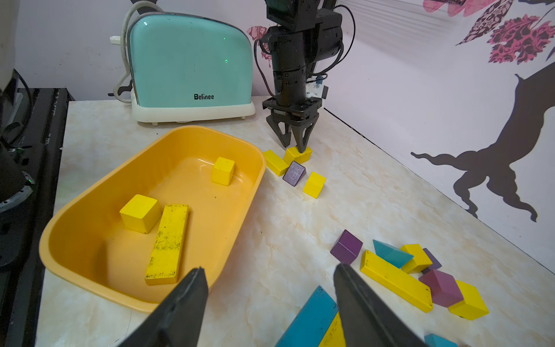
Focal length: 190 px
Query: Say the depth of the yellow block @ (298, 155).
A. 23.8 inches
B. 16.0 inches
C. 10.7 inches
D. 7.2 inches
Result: B
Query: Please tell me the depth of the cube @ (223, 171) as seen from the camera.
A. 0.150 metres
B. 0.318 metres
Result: B
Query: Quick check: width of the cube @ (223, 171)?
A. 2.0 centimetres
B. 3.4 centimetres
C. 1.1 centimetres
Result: B
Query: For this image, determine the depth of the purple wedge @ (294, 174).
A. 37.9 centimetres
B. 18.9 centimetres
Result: A
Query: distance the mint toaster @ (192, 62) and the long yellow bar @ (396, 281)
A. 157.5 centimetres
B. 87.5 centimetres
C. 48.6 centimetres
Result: C
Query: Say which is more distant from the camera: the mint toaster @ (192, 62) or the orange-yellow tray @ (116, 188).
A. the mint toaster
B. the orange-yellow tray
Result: A
